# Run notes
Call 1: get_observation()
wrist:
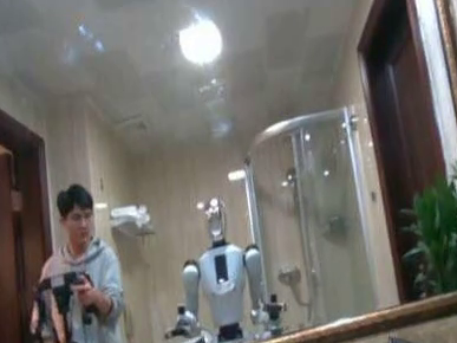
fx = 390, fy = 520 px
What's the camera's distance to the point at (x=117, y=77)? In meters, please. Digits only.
2.64
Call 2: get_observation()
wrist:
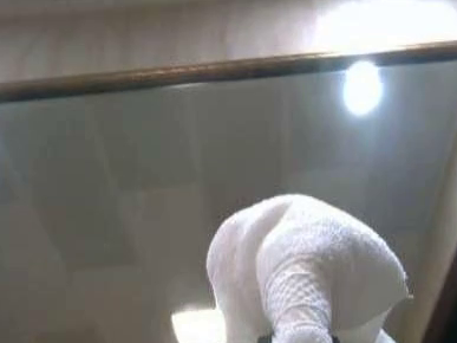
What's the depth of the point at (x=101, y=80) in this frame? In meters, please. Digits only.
0.79
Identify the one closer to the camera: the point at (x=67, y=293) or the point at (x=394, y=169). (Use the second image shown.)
point at (x=394, y=169)
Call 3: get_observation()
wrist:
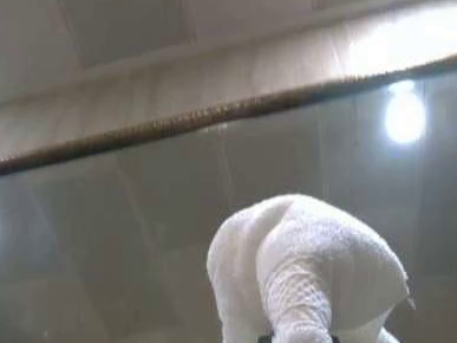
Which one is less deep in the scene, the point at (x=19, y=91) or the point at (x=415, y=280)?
point at (x=19, y=91)
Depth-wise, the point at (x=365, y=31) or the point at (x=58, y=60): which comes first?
point at (x=365, y=31)
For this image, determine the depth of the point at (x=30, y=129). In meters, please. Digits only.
0.90
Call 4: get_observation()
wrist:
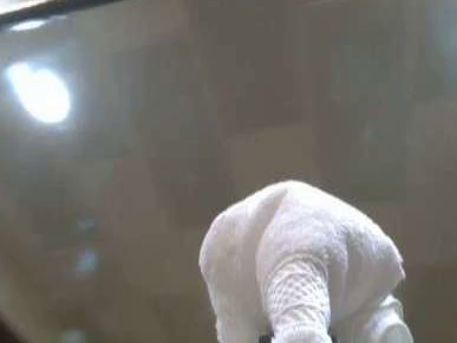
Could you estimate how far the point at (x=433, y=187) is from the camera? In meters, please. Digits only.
1.21
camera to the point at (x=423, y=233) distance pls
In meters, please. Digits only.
1.31
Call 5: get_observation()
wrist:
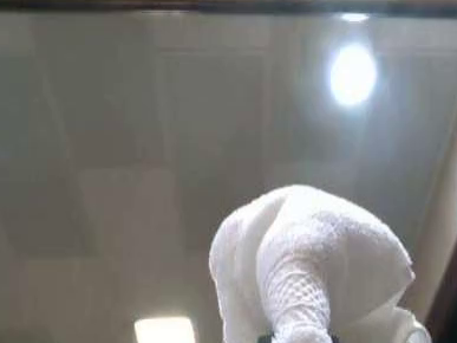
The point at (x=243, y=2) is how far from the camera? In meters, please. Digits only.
0.68
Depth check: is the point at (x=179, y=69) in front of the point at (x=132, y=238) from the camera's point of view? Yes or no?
Yes.
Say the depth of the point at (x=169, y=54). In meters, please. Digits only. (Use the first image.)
2.54
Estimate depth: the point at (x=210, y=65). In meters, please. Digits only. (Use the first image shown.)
2.73
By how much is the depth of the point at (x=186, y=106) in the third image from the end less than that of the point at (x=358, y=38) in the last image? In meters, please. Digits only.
0.21
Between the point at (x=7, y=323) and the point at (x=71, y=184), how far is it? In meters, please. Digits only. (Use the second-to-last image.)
0.53
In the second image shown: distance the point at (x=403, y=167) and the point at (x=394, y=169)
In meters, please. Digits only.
0.04
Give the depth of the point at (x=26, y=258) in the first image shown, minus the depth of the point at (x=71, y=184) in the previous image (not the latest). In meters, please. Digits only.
0.83
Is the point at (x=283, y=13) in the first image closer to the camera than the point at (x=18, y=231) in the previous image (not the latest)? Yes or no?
No.
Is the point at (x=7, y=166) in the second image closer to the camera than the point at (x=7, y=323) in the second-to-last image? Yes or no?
Yes.
